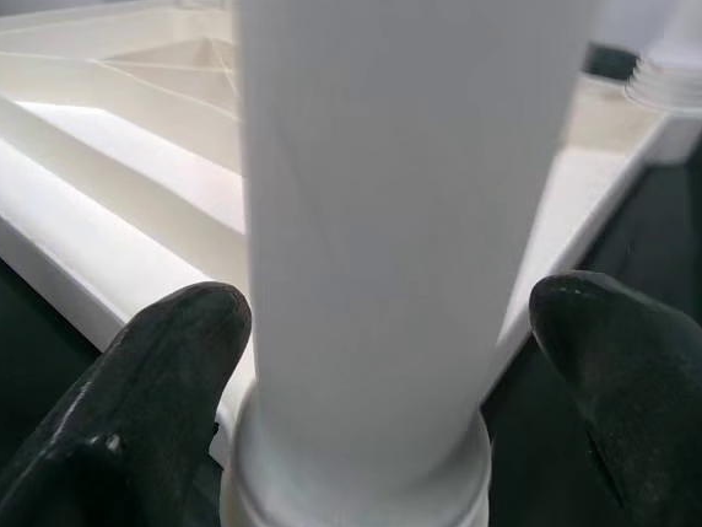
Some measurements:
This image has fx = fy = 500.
Question: From where this photo was taken, how far away is the spot at pixel column 663, row 490?
Answer: Around 6.3 cm.

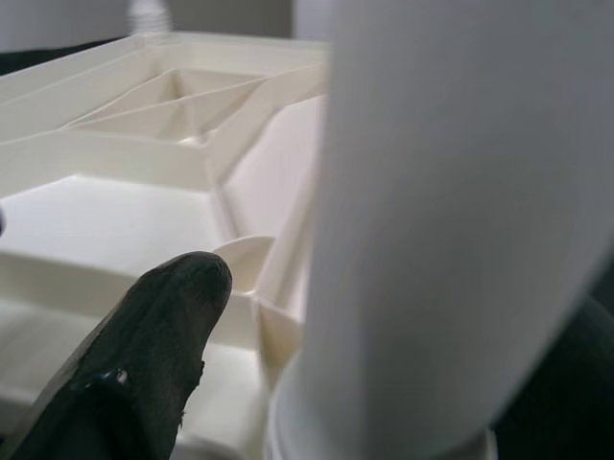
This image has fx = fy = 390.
Question: From where this photo was taken, how far away is the spot at pixel column 192, row 192?
Answer: Around 22.8 cm.

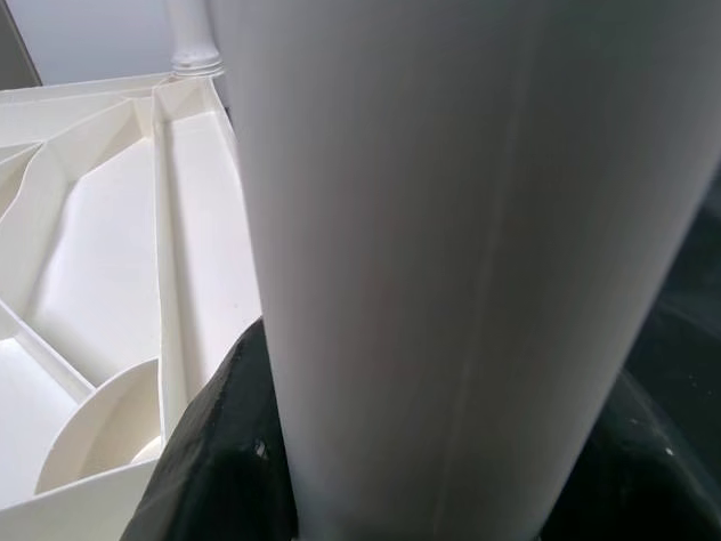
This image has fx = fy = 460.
Question: From where this photo was taken, how far away is the spot at pixel column 43, row 217?
Answer: Around 26.1 cm.

